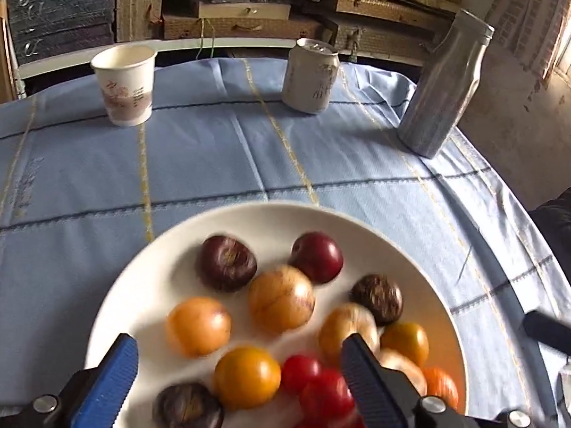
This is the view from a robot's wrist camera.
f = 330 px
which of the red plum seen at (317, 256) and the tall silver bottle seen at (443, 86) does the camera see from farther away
tall silver bottle
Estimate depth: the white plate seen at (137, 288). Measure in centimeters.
20.5
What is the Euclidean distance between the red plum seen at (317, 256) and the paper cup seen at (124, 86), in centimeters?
26.2
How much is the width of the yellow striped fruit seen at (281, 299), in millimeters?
44
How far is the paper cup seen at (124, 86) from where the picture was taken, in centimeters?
29.8
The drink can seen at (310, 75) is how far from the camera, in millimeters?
346
